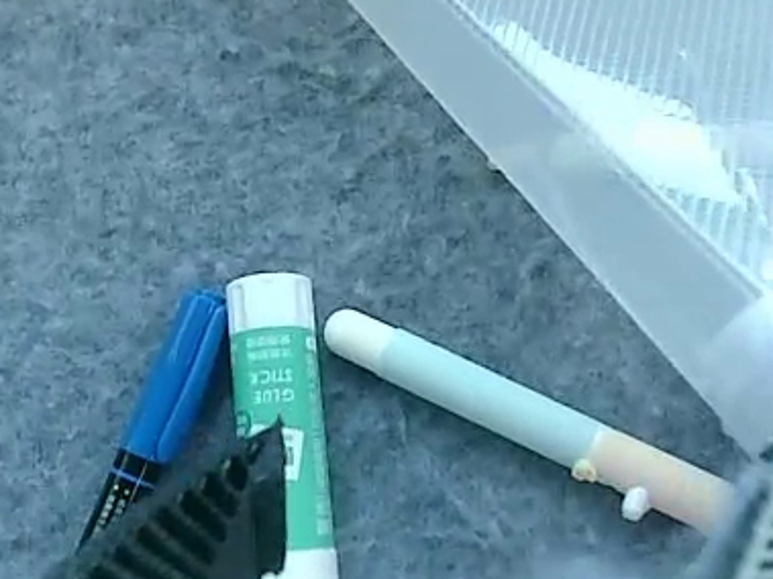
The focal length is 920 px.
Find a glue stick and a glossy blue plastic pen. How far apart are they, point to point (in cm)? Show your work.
Glue stick: pixel (272, 304), depth ≈ 20.3 cm
Glossy blue plastic pen: pixel (172, 396), depth ≈ 20.7 cm
Offset in the image plane ≈ 3.1 cm
Depth offset = 20.7 - 20.3 = 0.4 cm
Distance = sqrt(offset in the image plane^2 + depth offset^2) = sqrt(3.1^2 + 0.4^2) = 3.1 cm
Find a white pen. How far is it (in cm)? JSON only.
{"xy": [647, 476], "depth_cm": 19.9}
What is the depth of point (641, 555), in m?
0.208
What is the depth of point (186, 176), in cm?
23.4
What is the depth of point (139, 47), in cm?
24.2
